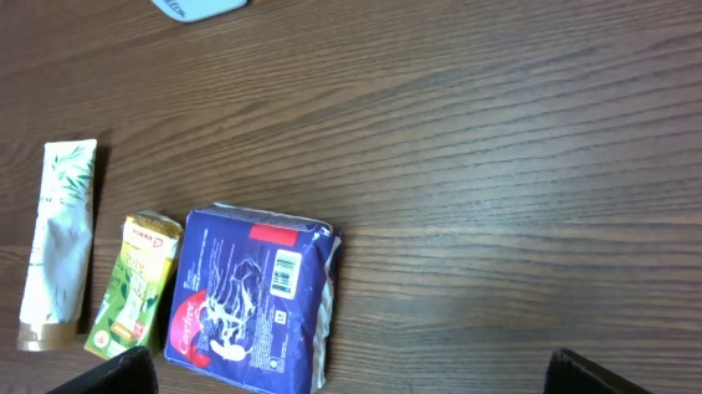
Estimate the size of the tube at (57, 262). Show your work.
Actual size ≈ 21.3 cm
Edges: (44, 350), (76, 142)
Size in the image = √((76 − 44)² + (350 − 142)²) = 210 px
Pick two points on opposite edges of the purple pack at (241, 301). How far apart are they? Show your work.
Actual size ≈ 12.6 cm
Edges: (174, 290), (330, 316)
Size in the image = √((330 − 174)² + (316 − 290)²) = 158 px
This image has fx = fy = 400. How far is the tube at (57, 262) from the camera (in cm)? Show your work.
Depth = focal length × actual size / size in the image = 400 × 21.3 / 210 = 40.6 cm
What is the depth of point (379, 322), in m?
0.319
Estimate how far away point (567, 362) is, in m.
0.086
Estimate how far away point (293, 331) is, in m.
0.279
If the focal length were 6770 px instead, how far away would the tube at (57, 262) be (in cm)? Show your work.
Depth = focal length × actual size / size in the image = 6770 × 21.3 / 210 = 686.7 cm
